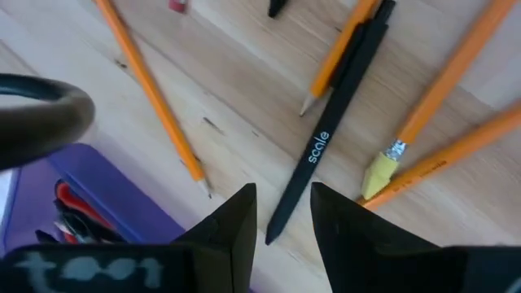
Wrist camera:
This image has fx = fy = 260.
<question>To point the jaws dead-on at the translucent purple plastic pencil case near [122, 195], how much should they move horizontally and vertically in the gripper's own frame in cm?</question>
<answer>left: 10.6 centimeters; down: 3.6 centimeters</answer>
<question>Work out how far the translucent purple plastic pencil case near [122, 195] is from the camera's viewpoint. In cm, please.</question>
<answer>approx. 17.9 centimeters</answer>
